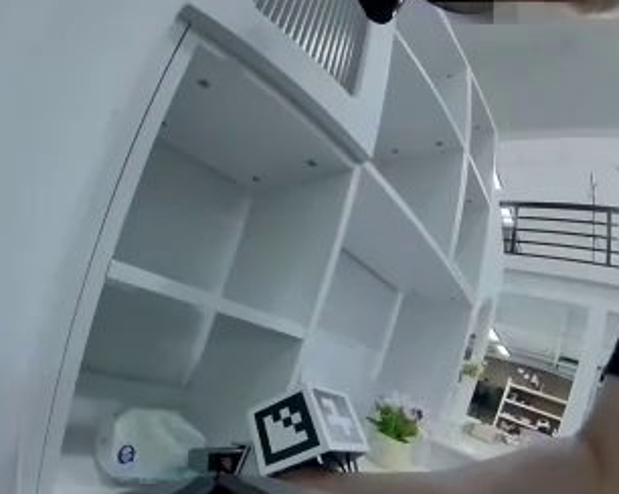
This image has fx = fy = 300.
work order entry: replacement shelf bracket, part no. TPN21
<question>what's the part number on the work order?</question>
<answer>the part number is TPN21.</answer>
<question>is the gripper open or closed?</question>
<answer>it's not clear from this picture whether it's open or closed.</answer>
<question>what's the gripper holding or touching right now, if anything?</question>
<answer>can't tell from this view</answer>
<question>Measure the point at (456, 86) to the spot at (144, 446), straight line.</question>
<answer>1141 millimetres</answer>
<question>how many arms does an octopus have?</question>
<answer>an octopus has eight arms.</answer>
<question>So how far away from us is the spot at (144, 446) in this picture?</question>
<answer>249 millimetres</answer>
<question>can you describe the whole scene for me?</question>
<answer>it's a tilted view of a big white shelving unit with mostly empty cubbies. near the bottom there's a pale bag-like item with a small blue logo, a cube with black and white marker patterns, and a potted plant with green leaves. off to the right you can see a dark railing on an upper level and more shelves in the background.</answer>
